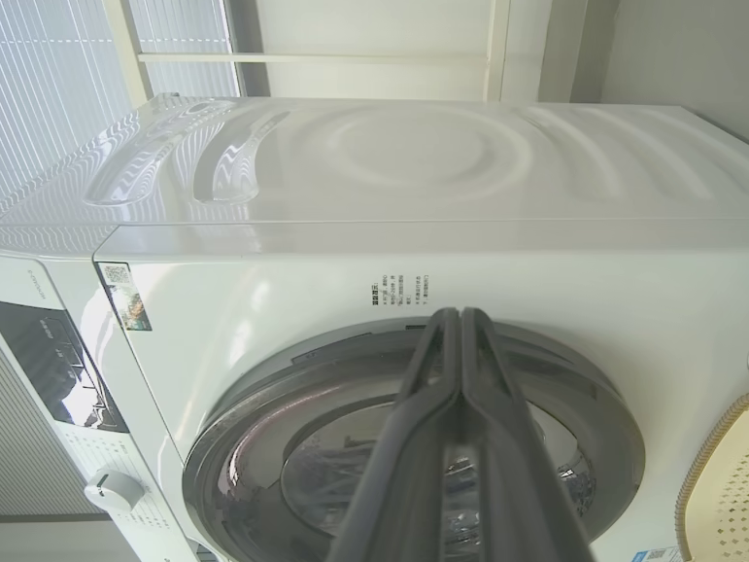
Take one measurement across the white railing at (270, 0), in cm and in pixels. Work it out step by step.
Physical size ≈ 90.6 cm
Edge pixels: (102, 0), (510, 0)
Size in pixels = 510 - 102 = 408 px
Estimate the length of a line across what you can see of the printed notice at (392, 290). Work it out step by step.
Physical size ≈ 4.9 cm
Edge pixels: (370, 290), (429, 290)
Size in pixels = 429 - 370 = 59 px
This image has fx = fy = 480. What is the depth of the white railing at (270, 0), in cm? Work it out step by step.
Distance = focal length * physical size / size in pixels = 480 * 90.6 / 408 = 106.6 cm
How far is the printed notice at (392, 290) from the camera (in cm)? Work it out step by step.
Distance = focal length * physical size / size in pixels = 480 * 4.9 / 59 = 39.9 cm
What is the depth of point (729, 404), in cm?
52.3
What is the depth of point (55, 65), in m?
1.184
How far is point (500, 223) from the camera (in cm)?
43.1
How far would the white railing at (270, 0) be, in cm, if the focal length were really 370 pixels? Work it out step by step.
Distance = focal length * physical size / size in pixels = 370 * 90.6 / 408 = 82.2 cm
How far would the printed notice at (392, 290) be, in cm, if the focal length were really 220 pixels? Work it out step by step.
Distance = focal length * physical size / size in pixels = 220 * 4.9 / 59 = 18.3 cm
